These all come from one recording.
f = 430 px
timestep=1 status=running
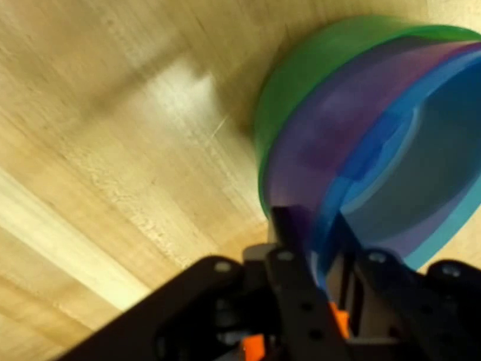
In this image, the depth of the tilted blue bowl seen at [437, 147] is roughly 216 millimeters.
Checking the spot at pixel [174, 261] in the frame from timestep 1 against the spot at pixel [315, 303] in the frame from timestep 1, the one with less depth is the spot at pixel [315, 303] in the frame from timestep 1.
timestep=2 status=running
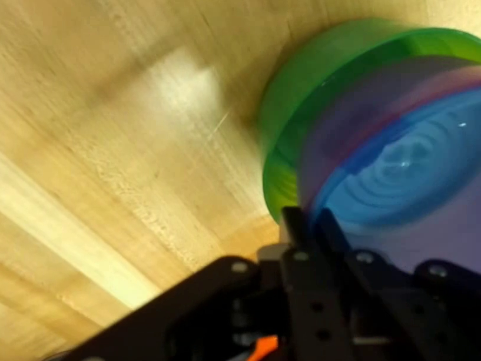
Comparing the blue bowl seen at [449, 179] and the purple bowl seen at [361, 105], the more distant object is the blue bowl.
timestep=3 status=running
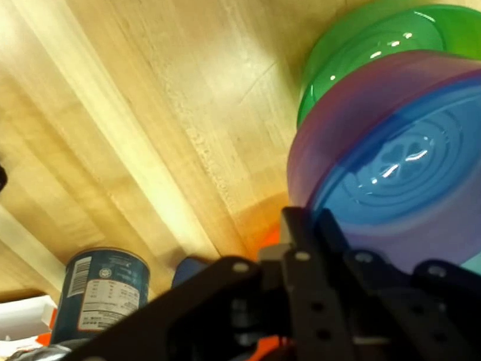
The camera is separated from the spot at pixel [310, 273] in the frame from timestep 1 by 117 millimeters.
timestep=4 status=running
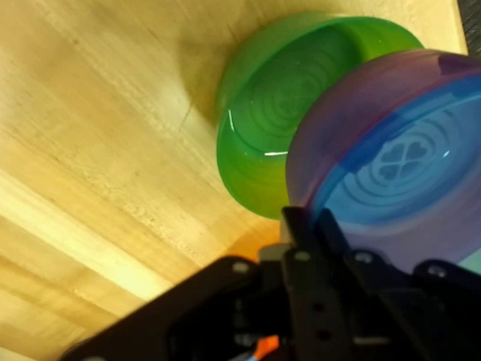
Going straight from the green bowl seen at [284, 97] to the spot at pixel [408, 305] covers 171 millimeters.
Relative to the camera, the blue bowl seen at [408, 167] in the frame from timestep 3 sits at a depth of 203 millimeters.
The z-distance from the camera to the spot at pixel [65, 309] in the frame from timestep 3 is 335 millimeters.
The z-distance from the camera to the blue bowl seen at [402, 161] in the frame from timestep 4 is 202 millimeters.
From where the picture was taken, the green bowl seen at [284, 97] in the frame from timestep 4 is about 250 millimeters away.
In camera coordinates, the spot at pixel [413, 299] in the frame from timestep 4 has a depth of 99 millimeters.
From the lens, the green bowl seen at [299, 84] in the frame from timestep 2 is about 180 millimeters away.
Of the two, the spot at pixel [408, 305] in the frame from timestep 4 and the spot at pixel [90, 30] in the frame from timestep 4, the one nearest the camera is the spot at pixel [408, 305] in the frame from timestep 4.
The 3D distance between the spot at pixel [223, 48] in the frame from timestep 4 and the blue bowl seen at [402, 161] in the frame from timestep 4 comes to 108 millimeters.
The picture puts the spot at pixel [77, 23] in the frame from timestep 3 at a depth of 244 millimeters.
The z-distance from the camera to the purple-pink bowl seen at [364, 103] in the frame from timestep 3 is 150 millimeters.
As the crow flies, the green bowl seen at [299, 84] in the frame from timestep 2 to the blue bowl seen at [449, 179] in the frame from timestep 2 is 83 millimeters.
